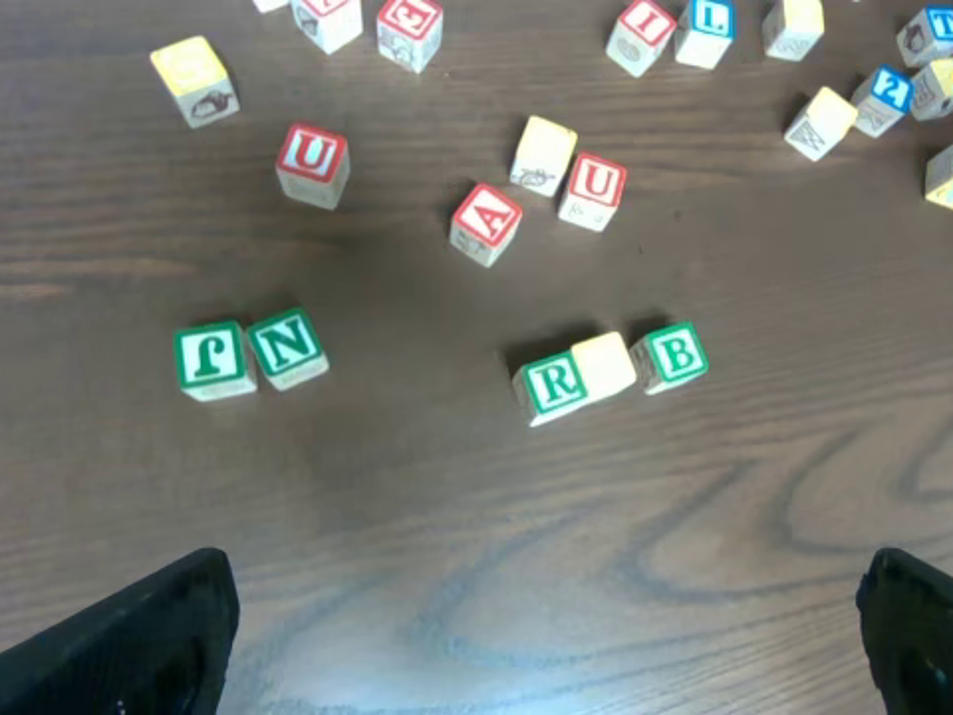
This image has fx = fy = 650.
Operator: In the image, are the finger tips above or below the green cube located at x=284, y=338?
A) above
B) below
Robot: B
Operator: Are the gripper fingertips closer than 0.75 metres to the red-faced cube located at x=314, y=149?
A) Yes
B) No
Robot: A
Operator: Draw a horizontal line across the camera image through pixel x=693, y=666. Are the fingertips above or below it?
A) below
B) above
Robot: B
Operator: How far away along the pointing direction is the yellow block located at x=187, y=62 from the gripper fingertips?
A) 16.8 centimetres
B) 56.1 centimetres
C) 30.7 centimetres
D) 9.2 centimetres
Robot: C
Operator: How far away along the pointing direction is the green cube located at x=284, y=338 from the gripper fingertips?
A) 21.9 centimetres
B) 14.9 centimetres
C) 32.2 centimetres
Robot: A
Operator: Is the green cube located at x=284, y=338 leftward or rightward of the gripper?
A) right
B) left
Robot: B
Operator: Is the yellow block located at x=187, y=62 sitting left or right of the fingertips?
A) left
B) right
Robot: A
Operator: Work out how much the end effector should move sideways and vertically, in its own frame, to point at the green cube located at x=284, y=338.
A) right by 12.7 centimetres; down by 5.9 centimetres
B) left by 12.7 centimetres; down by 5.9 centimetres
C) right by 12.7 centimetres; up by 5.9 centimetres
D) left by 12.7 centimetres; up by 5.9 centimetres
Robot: B
